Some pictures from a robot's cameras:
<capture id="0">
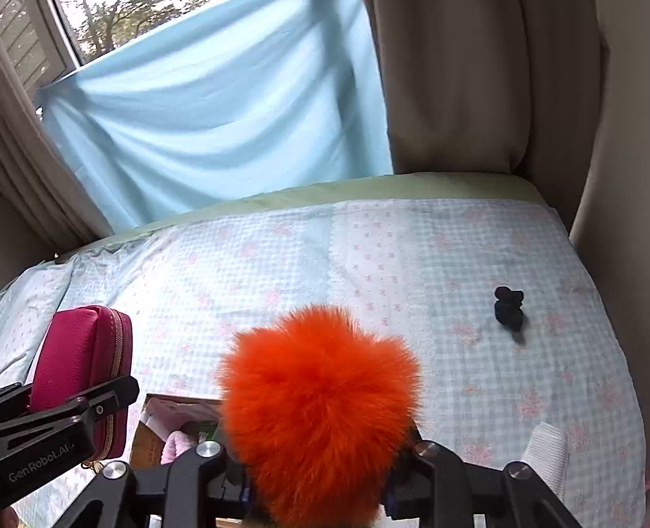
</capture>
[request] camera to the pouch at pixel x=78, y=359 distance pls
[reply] The pouch at pixel x=78, y=359 has a depth from the camera of 13.6 centimeters.
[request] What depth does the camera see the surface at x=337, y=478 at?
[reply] The depth at the surface at x=337, y=478 is 6.4 centimeters.
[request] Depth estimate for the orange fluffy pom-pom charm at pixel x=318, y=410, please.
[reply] From the lens, the orange fluffy pom-pom charm at pixel x=318, y=410 is about 7.3 centimeters away.
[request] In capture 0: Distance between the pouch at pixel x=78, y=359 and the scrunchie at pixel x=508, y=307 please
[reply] The distance of the pouch at pixel x=78, y=359 from the scrunchie at pixel x=508, y=307 is about 53.0 centimeters.
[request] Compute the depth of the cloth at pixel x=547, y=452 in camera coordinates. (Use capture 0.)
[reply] The range from the camera to the cloth at pixel x=547, y=452 is 28.4 centimeters.
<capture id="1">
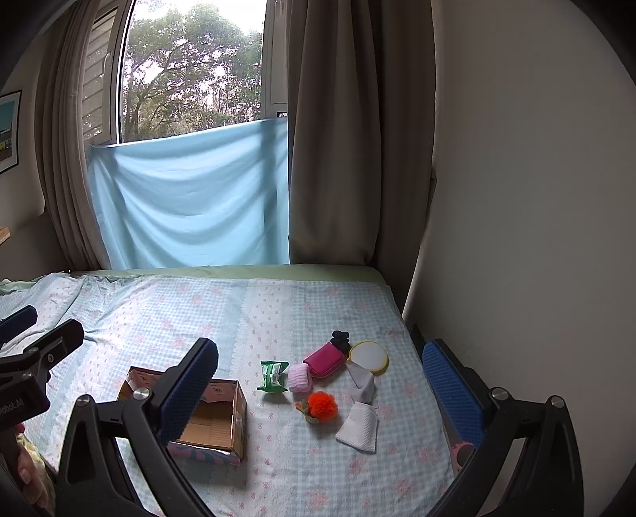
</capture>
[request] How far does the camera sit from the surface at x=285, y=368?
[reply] The surface at x=285, y=368 has a depth from the camera of 61.1 centimeters.
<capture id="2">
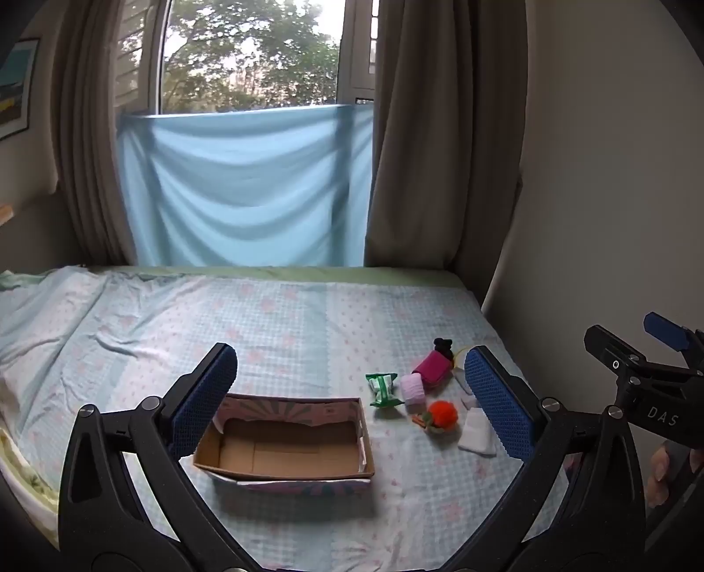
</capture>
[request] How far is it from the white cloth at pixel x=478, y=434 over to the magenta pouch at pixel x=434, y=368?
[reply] Going straight from the white cloth at pixel x=478, y=434 to the magenta pouch at pixel x=434, y=368 covers 20.6 centimeters.
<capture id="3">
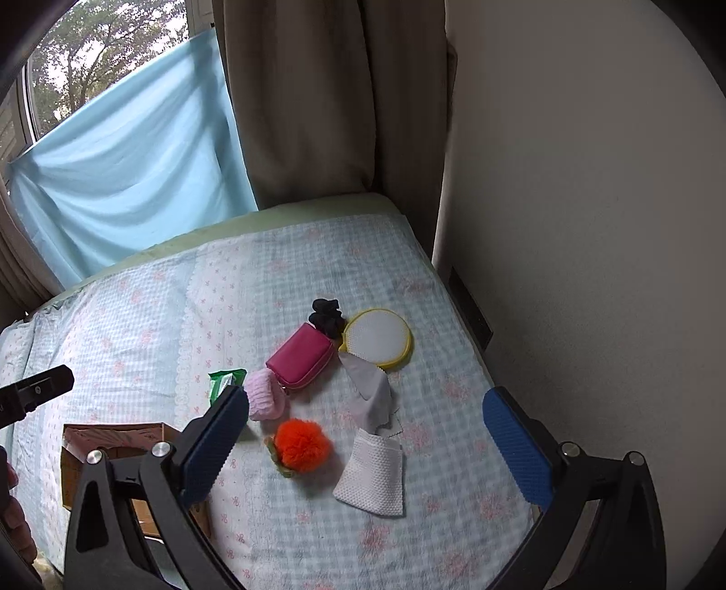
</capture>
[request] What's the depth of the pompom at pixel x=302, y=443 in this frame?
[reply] The pompom at pixel x=302, y=443 is at a depth of 31.1 centimeters.
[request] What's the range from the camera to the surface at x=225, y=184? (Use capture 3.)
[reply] The depth at the surface at x=225, y=184 is 84.9 centimeters.
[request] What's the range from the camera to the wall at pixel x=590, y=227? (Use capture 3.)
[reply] The camera sees the wall at pixel x=590, y=227 at a depth of 29.7 centimeters.
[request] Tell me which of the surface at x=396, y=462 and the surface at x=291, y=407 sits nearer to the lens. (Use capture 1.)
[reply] The nearer to the camera, of the surface at x=396, y=462 and the surface at x=291, y=407, is the surface at x=396, y=462.
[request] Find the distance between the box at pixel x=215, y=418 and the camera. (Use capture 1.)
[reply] The depth at the box at pixel x=215, y=418 is 47.9 centimeters.
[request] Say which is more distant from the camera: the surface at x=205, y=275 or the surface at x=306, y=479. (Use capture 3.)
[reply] Comparing the surface at x=205, y=275 with the surface at x=306, y=479, the object at greater depth is the surface at x=205, y=275.
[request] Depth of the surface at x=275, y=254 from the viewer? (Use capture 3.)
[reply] Looking through the camera, the surface at x=275, y=254 is about 60.7 centimeters away.
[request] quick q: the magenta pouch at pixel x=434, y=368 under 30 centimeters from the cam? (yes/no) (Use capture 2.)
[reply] No
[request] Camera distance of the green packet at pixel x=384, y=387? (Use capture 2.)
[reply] The estimated depth of the green packet at pixel x=384, y=387 from the camera is 56.7 centimeters.
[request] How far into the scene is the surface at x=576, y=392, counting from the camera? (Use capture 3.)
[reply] The distance from the camera to the surface at x=576, y=392 is 37.6 centimeters.
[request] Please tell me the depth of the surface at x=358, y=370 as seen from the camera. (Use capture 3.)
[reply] From the lens, the surface at x=358, y=370 is about 41.4 centimeters away.
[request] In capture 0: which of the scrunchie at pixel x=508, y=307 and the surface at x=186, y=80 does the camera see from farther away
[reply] Looking at the scrunchie at pixel x=508, y=307 and the surface at x=186, y=80, the one further back is the surface at x=186, y=80.
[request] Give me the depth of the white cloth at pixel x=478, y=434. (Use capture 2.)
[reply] The white cloth at pixel x=478, y=434 appears at a camera distance of 47.5 centimeters.
